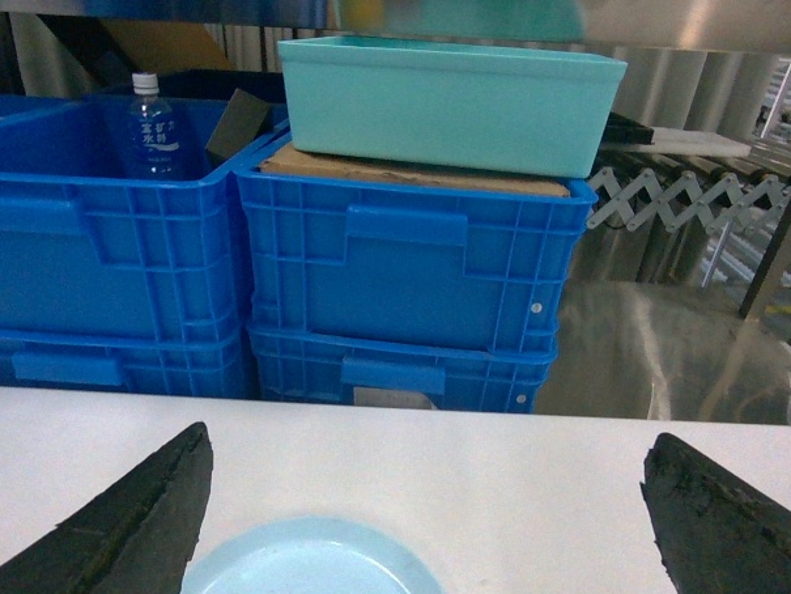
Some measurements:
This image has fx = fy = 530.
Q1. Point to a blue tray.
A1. [314, 576]

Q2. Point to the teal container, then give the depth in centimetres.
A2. [445, 98], 48 centimeters

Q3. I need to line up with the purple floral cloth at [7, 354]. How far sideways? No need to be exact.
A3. Not in view

